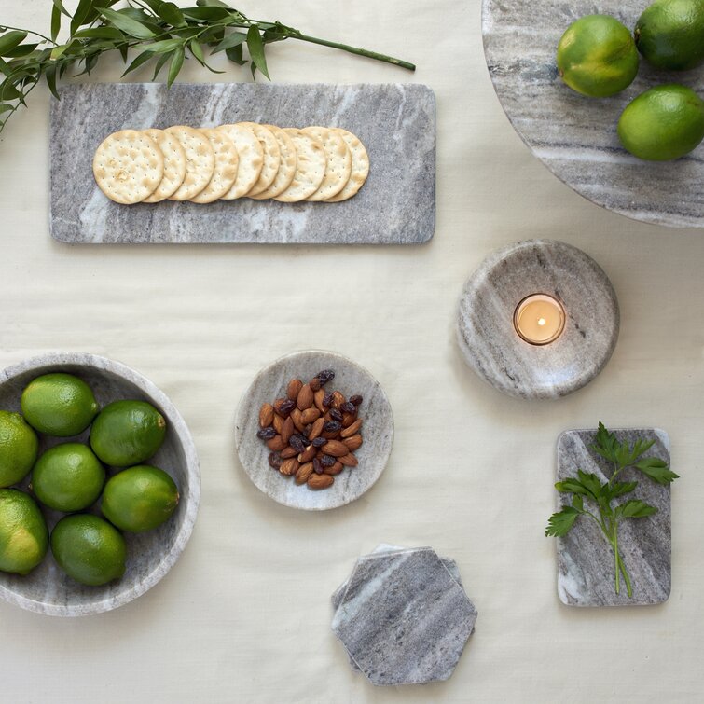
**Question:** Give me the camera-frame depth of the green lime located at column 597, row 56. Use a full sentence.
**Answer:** From the viewpoint of this photo, the green lime located at column 597, row 56 is 76.2 cm away.

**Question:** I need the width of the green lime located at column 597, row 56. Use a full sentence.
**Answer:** To fit around the green lime located at column 597, row 56, the fingers should spread 5.2 cm.

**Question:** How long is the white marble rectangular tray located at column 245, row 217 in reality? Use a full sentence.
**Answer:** In real life, the white marble rectangular tray located at column 245, row 217 is about 28.7 cm long.

